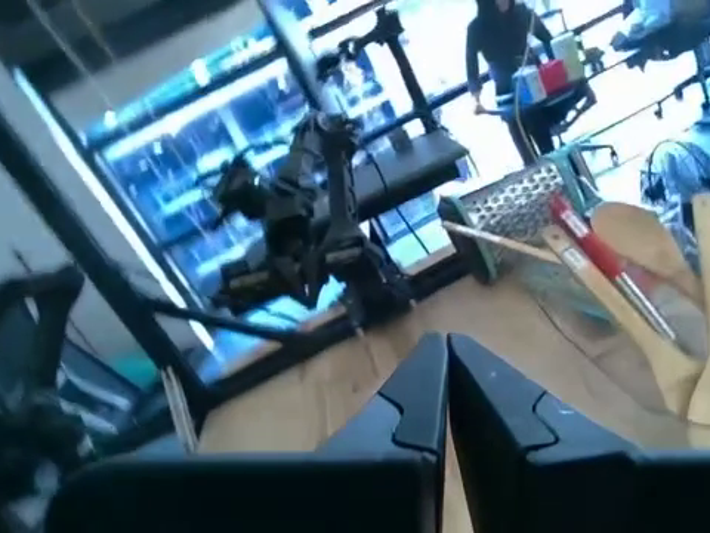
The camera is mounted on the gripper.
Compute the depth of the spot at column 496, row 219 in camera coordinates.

Depth: 74.0 centimeters.

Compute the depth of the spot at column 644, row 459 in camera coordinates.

Depth: 3.3 centimeters.

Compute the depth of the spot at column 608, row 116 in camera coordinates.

Depth: 375.5 centimeters.

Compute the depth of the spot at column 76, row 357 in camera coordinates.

Depth: 283.9 centimeters.

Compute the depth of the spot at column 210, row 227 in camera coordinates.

Depth: 407.1 centimeters.

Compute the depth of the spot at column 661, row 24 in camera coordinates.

Depth: 247.6 centimeters.

